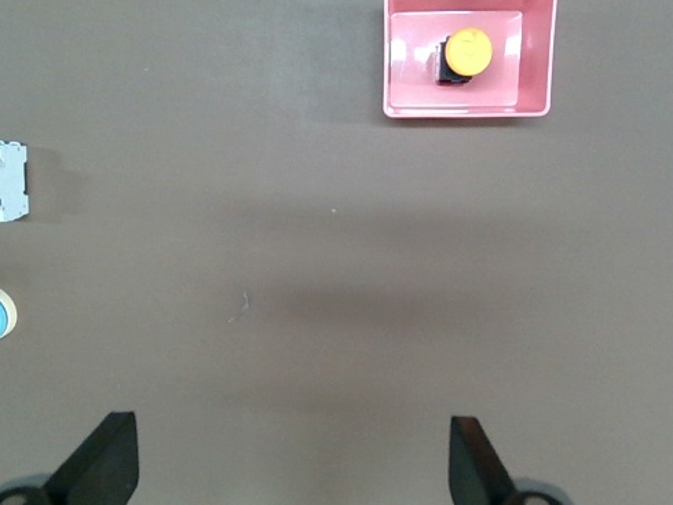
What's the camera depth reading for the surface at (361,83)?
0.525 metres

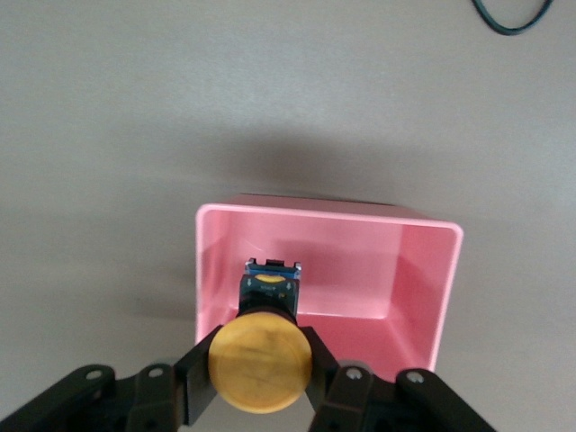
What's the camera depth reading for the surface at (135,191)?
0.252 metres

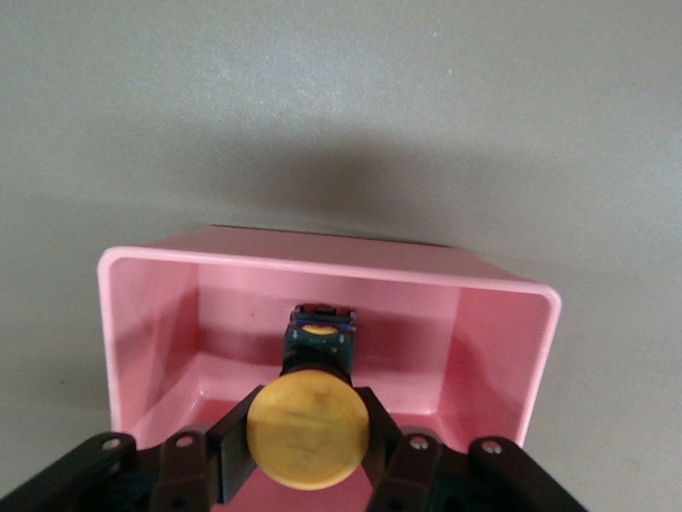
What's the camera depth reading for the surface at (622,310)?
0.210 metres

